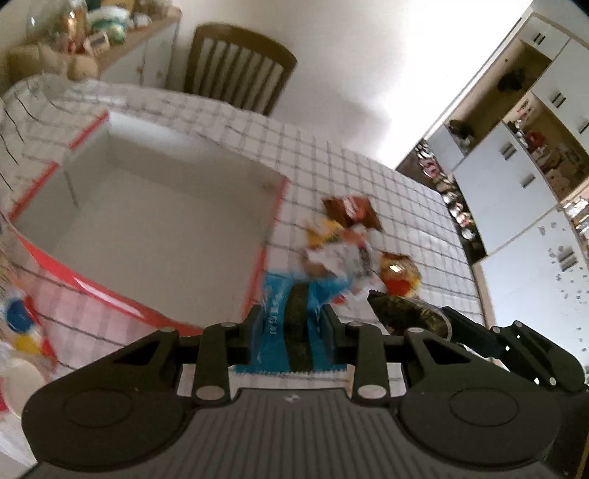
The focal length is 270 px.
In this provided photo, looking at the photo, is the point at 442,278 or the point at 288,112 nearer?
the point at 442,278

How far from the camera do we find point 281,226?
427 millimetres

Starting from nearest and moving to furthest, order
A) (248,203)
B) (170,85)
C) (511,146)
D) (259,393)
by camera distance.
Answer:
(259,393), (248,203), (170,85), (511,146)

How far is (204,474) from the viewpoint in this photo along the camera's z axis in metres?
0.035

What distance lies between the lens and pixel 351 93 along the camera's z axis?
1074 millimetres

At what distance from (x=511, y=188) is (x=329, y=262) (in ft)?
7.242

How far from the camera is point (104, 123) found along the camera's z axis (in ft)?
0.911

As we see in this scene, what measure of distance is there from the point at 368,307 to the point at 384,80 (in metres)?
1.048

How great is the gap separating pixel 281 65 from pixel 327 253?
83.4 centimetres

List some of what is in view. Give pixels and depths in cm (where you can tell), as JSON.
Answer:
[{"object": "checked table", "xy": [368, 177], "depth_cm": 59.7}, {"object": "blue packet", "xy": [295, 324]}]

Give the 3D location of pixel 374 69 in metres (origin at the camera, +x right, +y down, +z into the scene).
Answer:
(0.353, -0.750, 0.960)

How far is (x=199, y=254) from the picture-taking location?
347mm

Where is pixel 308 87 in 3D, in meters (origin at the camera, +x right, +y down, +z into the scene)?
(0.073, -0.687, 1.062)

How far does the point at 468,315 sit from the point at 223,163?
577 millimetres

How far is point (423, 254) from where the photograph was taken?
0.540m

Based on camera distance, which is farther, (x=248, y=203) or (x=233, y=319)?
(x=248, y=203)

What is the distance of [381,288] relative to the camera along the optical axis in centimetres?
40.6

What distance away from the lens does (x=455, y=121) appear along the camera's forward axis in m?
2.453
